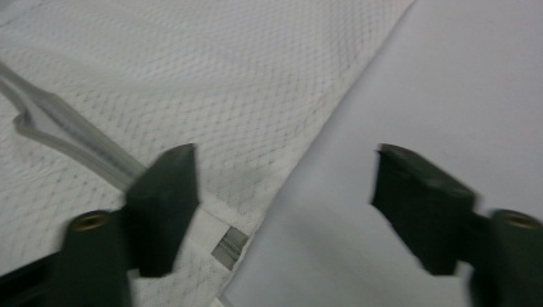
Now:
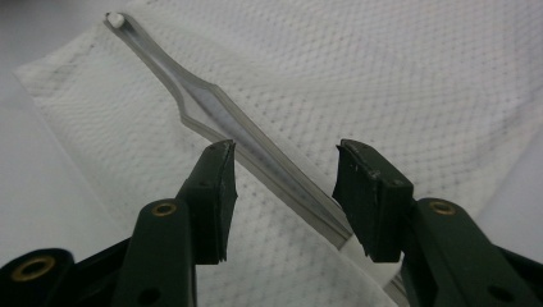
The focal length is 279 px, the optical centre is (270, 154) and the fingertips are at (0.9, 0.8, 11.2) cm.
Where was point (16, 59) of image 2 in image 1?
out of view
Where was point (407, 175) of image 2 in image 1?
[230, 150]
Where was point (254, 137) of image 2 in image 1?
[92, 137]
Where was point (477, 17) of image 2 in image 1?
[304, 21]
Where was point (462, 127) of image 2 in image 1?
[287, 107]
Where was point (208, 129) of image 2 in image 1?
[48, 137]
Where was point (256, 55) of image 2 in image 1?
[110, 67]
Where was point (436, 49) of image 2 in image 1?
[270, 48]
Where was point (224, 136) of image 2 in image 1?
[67, 141]
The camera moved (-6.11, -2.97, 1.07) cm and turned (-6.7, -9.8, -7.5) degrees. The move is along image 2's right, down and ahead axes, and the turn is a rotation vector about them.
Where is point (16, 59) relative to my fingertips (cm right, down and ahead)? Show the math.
Match in image 1: out of view, so can't triangulate
Depth by eye: about 22.9 cm
Right of the camera: about -21.1 cm
Down from the camera: about -7.9 cm
From the fingertips = (right, down, depth) - fingertips = (-21.1, -7.9, 22.9) - (0.9, 0.8, 11.2) = (-22.0, -8.7, 11.7) cm
Would closing now pinch that exact spot? no
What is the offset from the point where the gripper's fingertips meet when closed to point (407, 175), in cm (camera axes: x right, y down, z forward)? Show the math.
Match in image 1: (230, 150)
Lens distortion: small
Without the rotation = (230, 150) rotated by (6.7, 9.8, 7.5) degrees = (281, 115)
Shift in x = 281 - 407 = -126 px
Pixels from centre = 281 - 270 = 11 px
Depth = (focal length * move right - pixels from centre * move ahead) / shift = (279 * (-6.11) - 11 * 1.07) / (-126) = (-1704.69 - 11.77) / (-126) = -1716.46 / (-126) = 13.6 cm
Right of the camera = (x - centre x) * depth / focal length = (407 - 270) * 13.6 / 279 = 6.7 cm
Down from the camera = (y - centre y) * depth / focal length = (175 - 154) * 13.6 / 279 = 1.0 cm
From the fingertips = (right, down, depth) - fingertips = (6.7, 1.0, 13.6) - (0.9, 0.8, 11.2) = (5.8, 0.2, 2.4) cm
Would closing now pinch that exact spot? no
